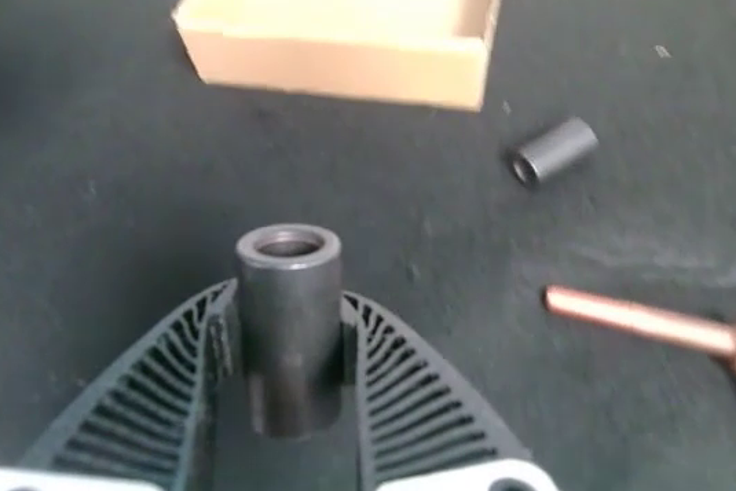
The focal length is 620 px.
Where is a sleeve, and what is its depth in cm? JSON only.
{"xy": [286, 315], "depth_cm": 11.2}
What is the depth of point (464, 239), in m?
0.28
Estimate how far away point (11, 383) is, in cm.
26.8
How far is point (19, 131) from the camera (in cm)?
35.5
